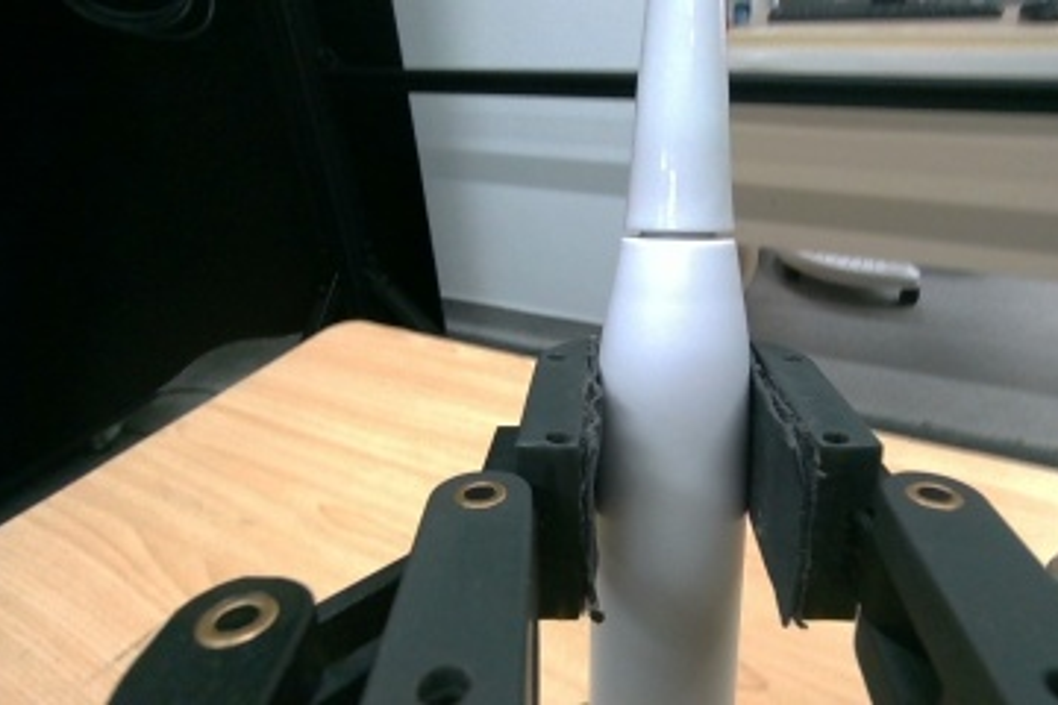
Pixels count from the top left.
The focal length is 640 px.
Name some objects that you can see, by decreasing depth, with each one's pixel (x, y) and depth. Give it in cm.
round metal object: [480, 494], 8.9 cm
round metal object: [930, 494], 8.8 cm
round metal object: [242, 618], 7.1 cm

